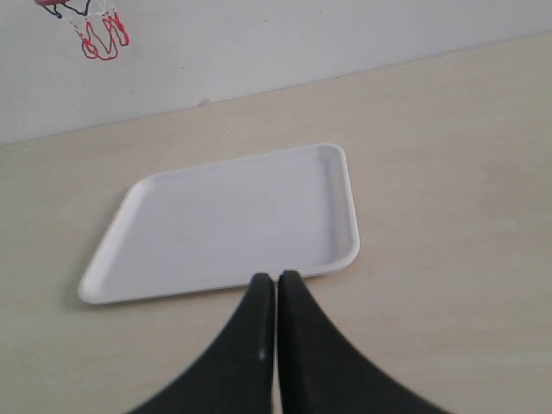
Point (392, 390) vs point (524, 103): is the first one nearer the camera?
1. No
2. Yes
2
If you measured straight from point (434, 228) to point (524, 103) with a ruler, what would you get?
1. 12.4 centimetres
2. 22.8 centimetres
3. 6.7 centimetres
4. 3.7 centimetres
2
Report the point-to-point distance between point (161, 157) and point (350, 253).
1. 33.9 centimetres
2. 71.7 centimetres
1
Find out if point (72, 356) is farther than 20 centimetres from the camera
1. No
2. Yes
2
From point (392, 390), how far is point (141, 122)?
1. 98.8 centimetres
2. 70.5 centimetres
2
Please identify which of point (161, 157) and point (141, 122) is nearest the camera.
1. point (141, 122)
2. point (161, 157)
2
